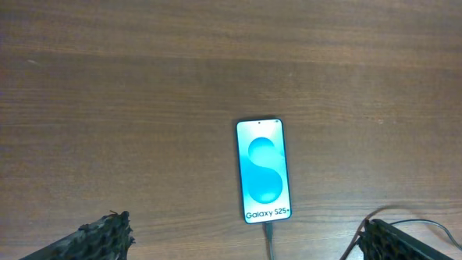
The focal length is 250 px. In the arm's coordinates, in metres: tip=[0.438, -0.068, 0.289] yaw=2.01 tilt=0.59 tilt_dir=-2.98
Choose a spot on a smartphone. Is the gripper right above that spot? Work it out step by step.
Smartphone: at (259, 133)
Where the gripper would land: (214, 183)
Gap right in the picture ≈ 0.067 m
Gap up in the picture ≈ 0.078 m
Picture right, in the arm's axes = (cos(yaw), sin(yaw)) = (cos(2.01), sin(2.01)) = (-0.425, 0.905)
Picture up, in the arm's axes = (-sin(yaw), cos(yaw)) = (-0.905, -0.425)
Move = gap right × picture right + gap up × picture up = 0.067 × (-0.425, 0.905) + 0.078 × (-0.905, -0.425) = (-0.099, 0.027) m
Goal = tip + move = (0.438, -0.068) + (-0.099, 0.027) = (0.339, -0.041) m
Length of the move = √((-0.099)² + 0.027²) = 0.103 m
Lined up (within 0.02 m)? 0.103 ≥ 0.02, so no
